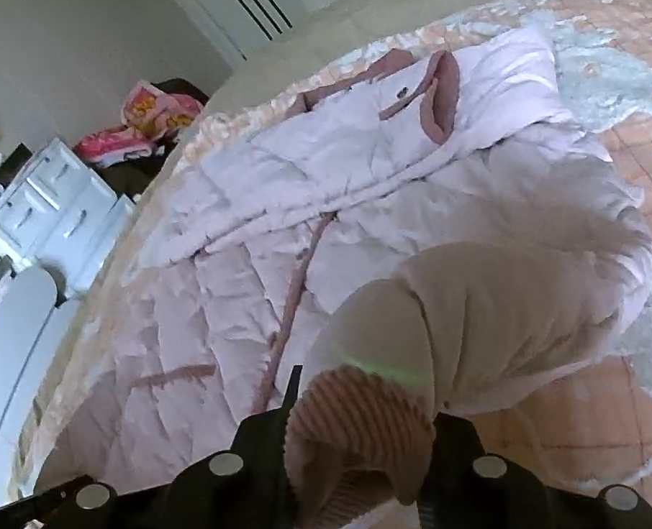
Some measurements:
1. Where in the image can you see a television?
Not found
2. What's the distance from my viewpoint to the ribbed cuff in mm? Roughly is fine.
Approximately 77 mm
